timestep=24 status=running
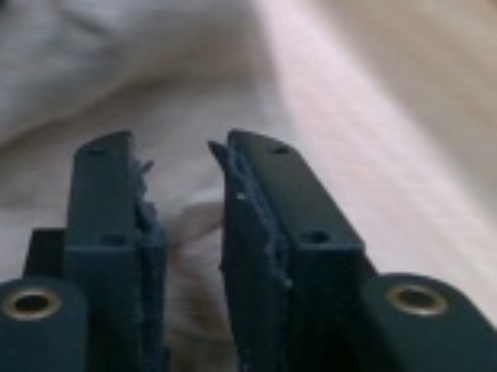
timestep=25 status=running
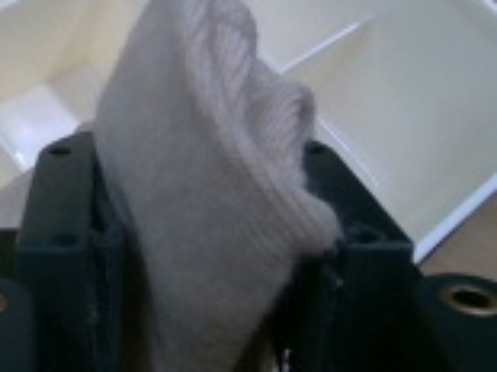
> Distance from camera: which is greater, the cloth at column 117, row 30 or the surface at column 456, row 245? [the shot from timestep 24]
surface at column 456, row 245
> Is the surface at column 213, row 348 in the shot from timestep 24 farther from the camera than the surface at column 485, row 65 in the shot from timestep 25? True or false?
False
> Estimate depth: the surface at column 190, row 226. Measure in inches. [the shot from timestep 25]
3.2
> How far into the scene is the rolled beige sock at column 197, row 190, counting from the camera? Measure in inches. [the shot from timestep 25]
3.1
